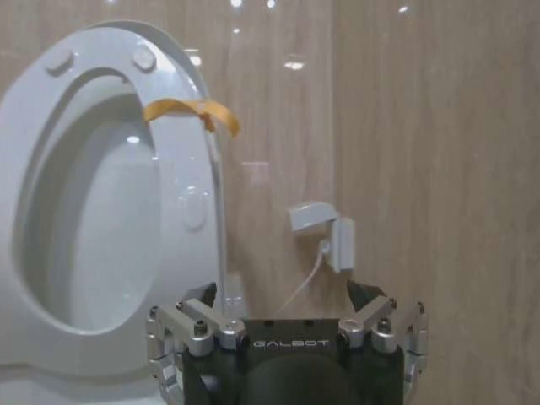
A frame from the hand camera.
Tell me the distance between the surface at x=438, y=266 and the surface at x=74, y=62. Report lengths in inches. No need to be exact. 23 inches
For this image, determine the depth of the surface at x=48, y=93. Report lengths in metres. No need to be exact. 0.41 metres
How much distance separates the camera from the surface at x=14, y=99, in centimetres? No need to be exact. 40 centimetres
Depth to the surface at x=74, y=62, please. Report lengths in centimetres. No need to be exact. 42 centimetres
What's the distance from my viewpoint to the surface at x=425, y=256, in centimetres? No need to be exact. 40 centimetres
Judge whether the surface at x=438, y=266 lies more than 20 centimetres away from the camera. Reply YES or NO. YES
